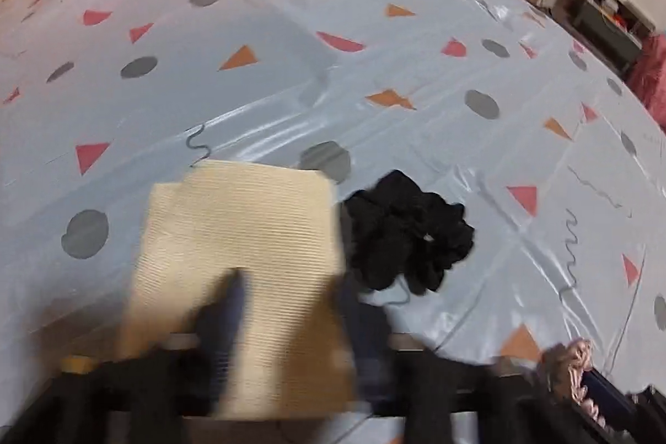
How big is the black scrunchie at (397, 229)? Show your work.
Real span ≈ 4.9 cm
Edges: (373, 290), (425, 192)
Span in pixels = √((425 − 373)² + (290 − 192)²) = 111 px
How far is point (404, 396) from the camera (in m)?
0.06
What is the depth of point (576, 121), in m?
0.23
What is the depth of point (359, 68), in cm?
23.2
